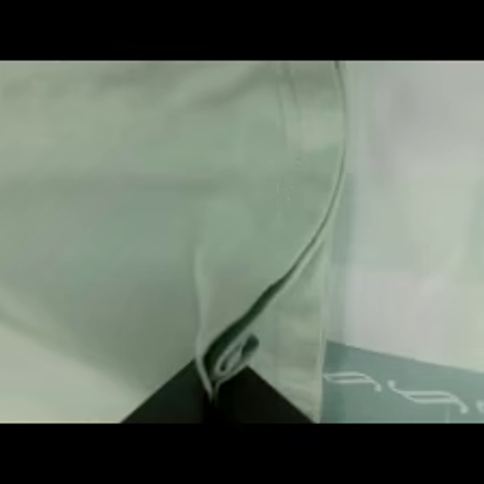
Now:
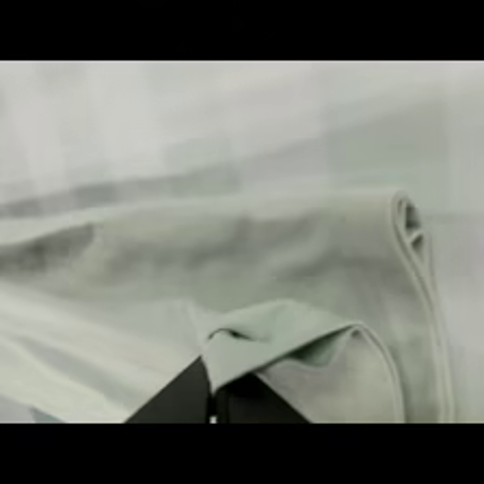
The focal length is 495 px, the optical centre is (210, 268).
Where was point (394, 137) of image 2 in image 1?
out of view
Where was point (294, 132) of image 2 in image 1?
out of view
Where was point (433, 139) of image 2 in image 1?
out of view
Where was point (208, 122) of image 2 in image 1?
out of view
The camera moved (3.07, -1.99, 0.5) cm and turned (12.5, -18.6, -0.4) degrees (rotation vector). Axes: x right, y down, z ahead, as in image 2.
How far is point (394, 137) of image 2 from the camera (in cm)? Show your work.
In image 1: out of view, so can't triangulate
Estimated depth: about 15.9 cm
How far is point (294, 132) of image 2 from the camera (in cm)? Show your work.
In image 1: out of view, so can't triangulate
Estimated depth: about 18.3 cm
